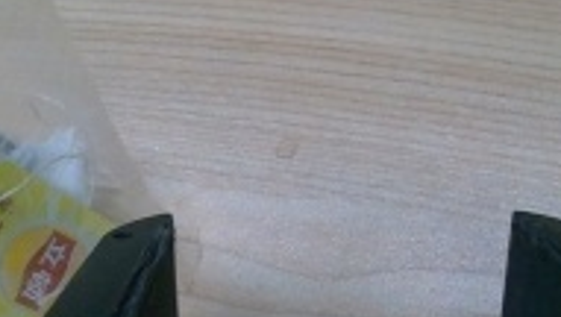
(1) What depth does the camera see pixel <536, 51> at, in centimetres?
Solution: 14.4 cm.
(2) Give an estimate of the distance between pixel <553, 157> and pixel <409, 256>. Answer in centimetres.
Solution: 3.7 cm.
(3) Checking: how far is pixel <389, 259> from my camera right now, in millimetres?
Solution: 123 mm.
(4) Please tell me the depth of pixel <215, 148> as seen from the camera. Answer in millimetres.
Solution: 145 mm.
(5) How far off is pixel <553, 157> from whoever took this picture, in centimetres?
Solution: 12.9 cm.
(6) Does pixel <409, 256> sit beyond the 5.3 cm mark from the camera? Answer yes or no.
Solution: Yes.
